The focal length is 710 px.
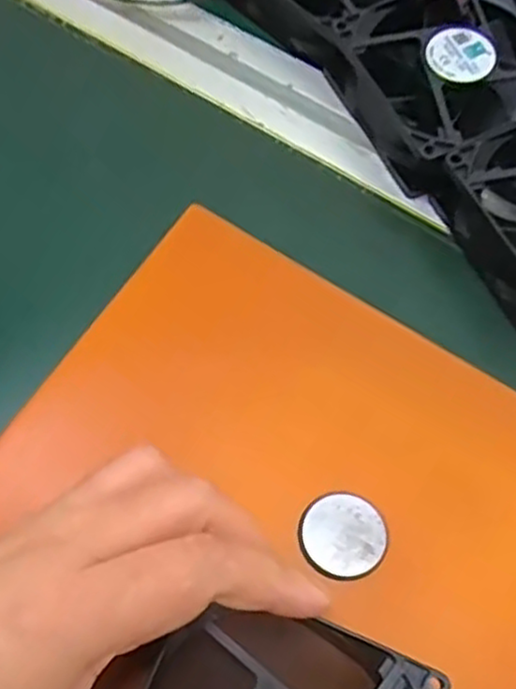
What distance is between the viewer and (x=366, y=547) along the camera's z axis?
23.9 centimetres

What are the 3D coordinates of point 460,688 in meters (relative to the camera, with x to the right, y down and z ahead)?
(0.064, 0.112, 0.226)

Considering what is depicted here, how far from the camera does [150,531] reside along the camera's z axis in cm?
18.9

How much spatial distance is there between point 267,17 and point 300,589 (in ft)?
0.909

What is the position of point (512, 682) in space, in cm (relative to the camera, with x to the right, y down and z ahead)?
(8.1, 11.0, 22.7)

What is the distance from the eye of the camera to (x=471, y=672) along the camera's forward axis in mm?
230

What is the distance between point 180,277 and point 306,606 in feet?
0.441

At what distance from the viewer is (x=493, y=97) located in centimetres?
33.3

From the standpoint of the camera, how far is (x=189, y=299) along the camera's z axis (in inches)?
10.93

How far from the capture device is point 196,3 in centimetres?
36.7

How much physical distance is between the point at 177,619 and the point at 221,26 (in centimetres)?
28.8

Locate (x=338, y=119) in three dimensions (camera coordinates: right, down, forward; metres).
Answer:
(0.034, -0.098, 0.346)

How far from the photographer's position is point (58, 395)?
25.9 centimetres

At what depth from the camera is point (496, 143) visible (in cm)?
31.1

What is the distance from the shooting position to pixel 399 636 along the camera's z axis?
0.235 meters
